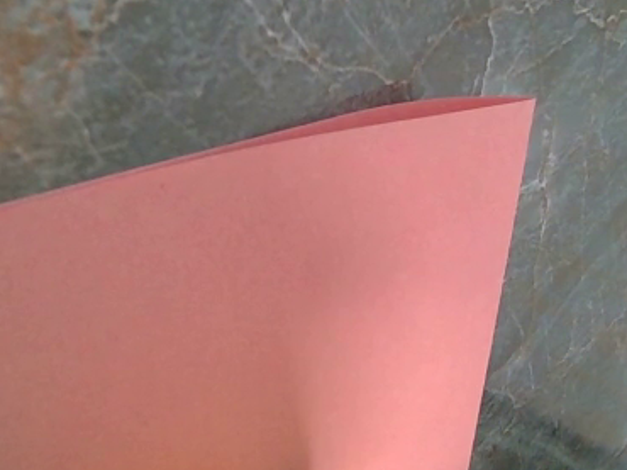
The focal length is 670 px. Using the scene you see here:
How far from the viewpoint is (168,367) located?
6.6 cm

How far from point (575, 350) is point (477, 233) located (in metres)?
0.062

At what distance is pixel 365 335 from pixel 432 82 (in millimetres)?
33

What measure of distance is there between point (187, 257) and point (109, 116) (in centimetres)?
1.5

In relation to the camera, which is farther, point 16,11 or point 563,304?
point 563,304

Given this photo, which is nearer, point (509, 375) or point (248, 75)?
point (248, 75)

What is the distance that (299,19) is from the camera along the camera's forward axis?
0.068m

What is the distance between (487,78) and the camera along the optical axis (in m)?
0.092

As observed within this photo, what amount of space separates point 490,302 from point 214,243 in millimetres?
55

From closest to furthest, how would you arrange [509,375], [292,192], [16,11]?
1. [16,11]
2. [292,192]
3. [509,375]

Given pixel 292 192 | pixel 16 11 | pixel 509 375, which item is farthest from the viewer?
pixel 509 375

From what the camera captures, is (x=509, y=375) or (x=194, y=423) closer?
(x=194, y=423)

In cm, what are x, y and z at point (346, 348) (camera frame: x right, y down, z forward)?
(0.4, 1.4, 8.4)

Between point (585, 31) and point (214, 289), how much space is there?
7.4cm

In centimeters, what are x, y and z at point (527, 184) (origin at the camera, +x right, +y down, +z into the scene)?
(3.4, -0.8, 10.7)

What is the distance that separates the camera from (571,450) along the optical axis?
0.161 metres

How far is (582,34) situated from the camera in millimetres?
105

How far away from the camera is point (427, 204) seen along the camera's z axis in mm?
86

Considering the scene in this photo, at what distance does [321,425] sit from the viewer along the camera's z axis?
0.280ft

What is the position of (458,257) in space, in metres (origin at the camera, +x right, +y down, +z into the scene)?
(0.020, 0.003, 0.094)

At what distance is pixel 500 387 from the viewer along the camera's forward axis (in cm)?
12.4

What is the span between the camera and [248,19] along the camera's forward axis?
0.210 ft

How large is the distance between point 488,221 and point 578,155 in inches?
1.19
